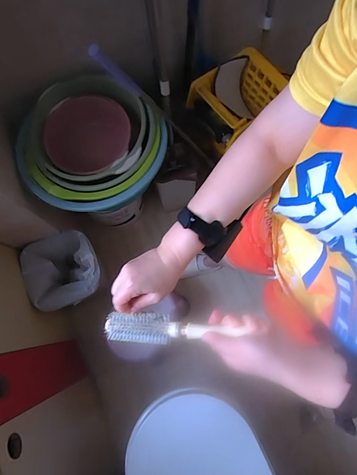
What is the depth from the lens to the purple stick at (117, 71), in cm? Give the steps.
Edge pixels: (89, 46), (140, 96)
Actual size across the line of sight ≈ 15.6 cm
Size in the image = √((140 − 89)² + (96 − 46)²) = 71 px
Focal length ≈ 290 px
Distance = focal length × actual size ÷ size in the image = 290 × 15.6 ÷ 71 = 63.7 cm
